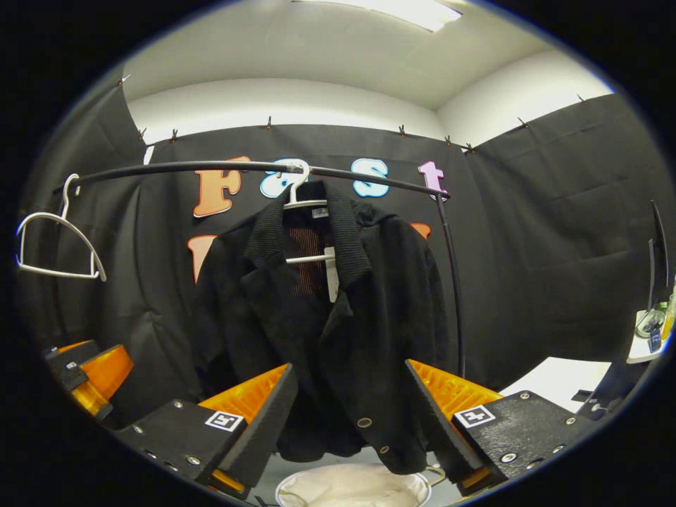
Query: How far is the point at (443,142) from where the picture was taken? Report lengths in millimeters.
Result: 1306 mm
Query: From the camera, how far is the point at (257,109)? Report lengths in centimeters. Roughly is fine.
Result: 134 cm
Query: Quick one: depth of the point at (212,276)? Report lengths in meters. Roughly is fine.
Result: 0.36 m
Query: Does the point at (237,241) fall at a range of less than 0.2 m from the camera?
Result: no
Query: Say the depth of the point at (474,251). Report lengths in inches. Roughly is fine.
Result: 46 in
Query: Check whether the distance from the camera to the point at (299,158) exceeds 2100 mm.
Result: no
